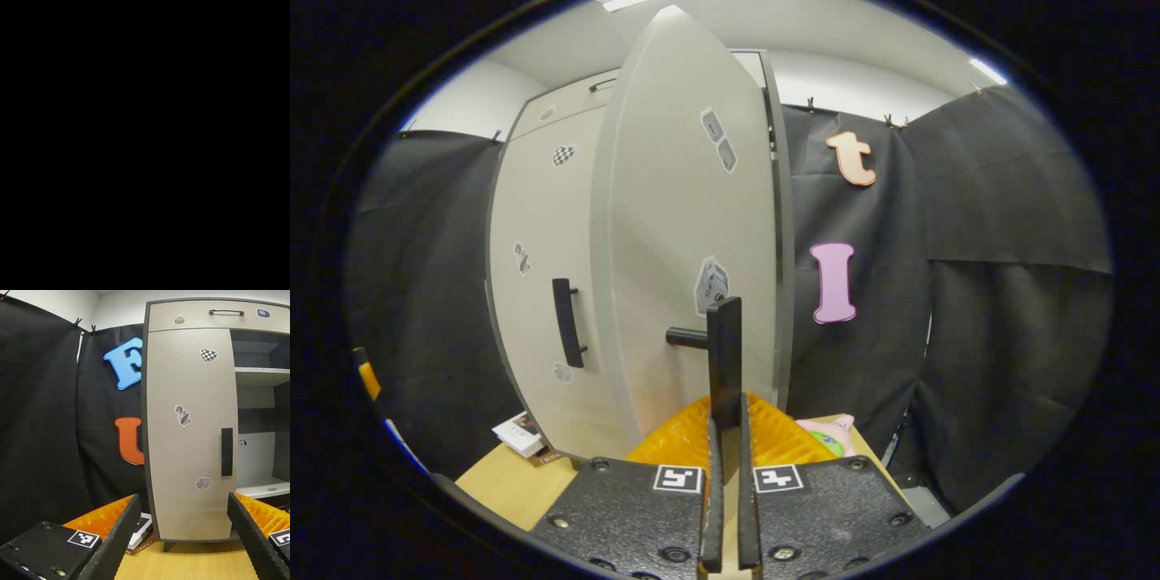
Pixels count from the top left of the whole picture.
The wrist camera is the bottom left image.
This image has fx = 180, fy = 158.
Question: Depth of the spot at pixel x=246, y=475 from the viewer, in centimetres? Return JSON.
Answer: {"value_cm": 68.0}

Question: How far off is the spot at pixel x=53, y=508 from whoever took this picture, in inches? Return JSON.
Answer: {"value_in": 31.5}

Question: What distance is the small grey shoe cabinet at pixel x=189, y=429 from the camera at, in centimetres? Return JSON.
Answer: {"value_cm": 45.1}

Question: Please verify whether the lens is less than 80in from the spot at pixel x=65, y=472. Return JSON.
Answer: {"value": true}

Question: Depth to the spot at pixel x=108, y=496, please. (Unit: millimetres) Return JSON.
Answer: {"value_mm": 1116}

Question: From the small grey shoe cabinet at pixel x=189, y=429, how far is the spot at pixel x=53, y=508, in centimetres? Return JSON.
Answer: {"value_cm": 87.5}

